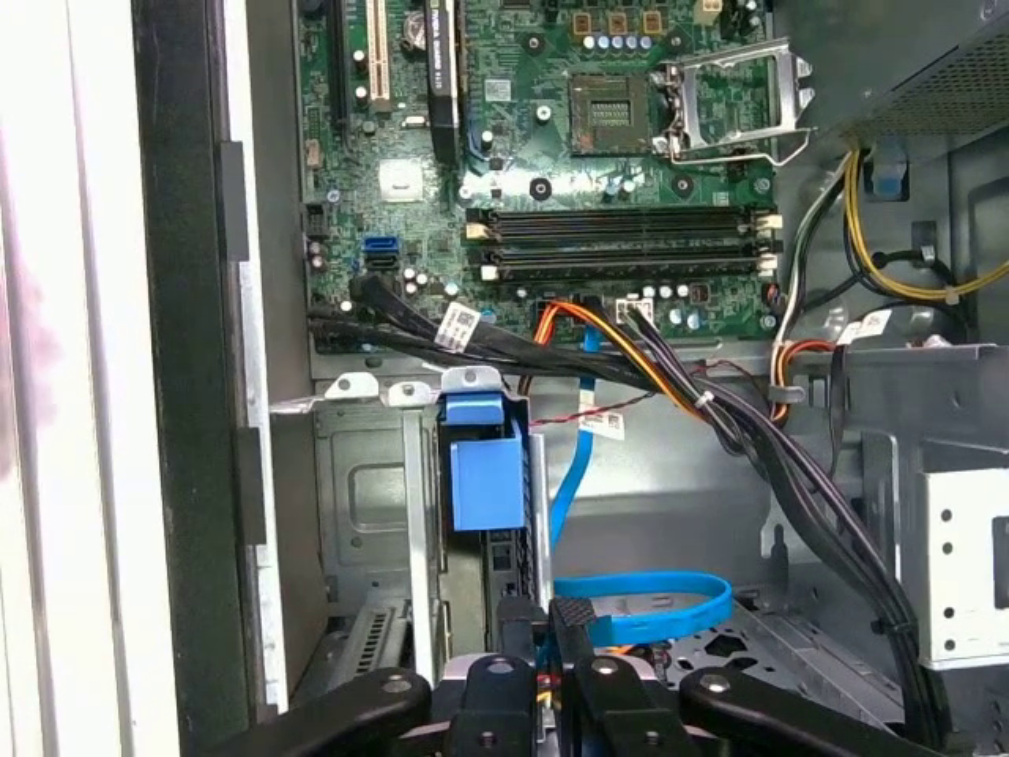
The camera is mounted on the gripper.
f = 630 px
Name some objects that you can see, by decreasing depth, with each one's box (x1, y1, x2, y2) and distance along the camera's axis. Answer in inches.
1. blue plastic latch: [864, 137, 910, 202], 13.5 in
2. metal CPU socket bracket: [653, 38, 815, 166], 12.8 in
3. green motherboard: [300, 0, 776, 339], 12.7 in
4. black RAM slot: [473, 208, 755, 246], 12.6 in
5. yellow cable: [843, 153, 1009, 301], 12.5 in
6. yellow cable: [771, 339, 832, 421], 12.3 in
7. black RAM slot: [482, 244, 761, 282], 12.2 in
8. black RAM slot: [325, 0, 348, 136], 12.0 in
9. black cable bundle: [309, 274, 653, 390], 10.0 in
10. black cable bundle: [629, 311, 951, 749], 9.2 in
11. blue plastic latch: [449, 437, 527, 531], 7.2 in
12. blue plastic latch: [445, 393, 504, 426], 7.0 in
13. blue plastic latch: [555, 571, 732, 647], 6.7 in

